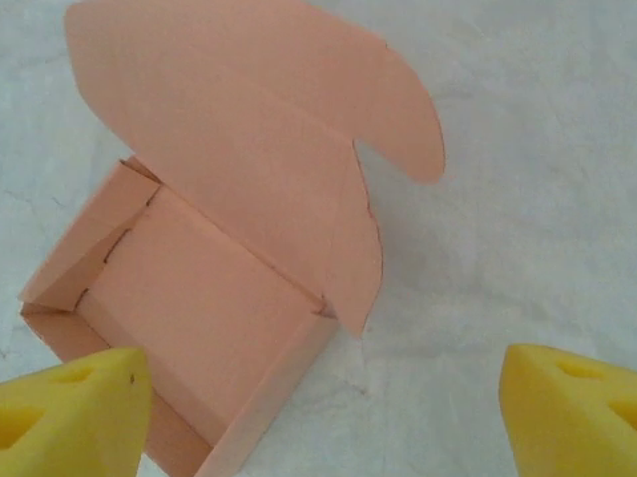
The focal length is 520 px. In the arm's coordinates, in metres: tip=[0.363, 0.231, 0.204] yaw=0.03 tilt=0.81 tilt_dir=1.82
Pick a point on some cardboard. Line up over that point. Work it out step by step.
Cardboard: pixel (213, 255)
Spot straight below the gripper: (408, 361)
Offset right in the picture ≈ -0.112 m
Offset up in the picture ≈ 0.061 m
Picture right, in the arm's axes = (cos(yaw), sin(yaw)) = (cos(0.03), sin(0.03)) = (1.000, 0.030)
Picture up, in the arm's axes = (-sin(yaw), cos(yaw)) = (-0.030, 1.000)
Move = offset right * picture right + offset up * picture up = -0.112 * (1.000, 0.030) + 0.061 * (-0.030, 1.000) = (-0.114, 0.058) m
New position = tip + move = (0.363, 0.231) + (-0.114, 0.058) = (0.249, 0.289) m
Distance to move = sqrt((-0.114)^2 + 0.058^2) = 0.128 m
Lined up already (within 0.02 m)? 0.128 >= 0.02, so no
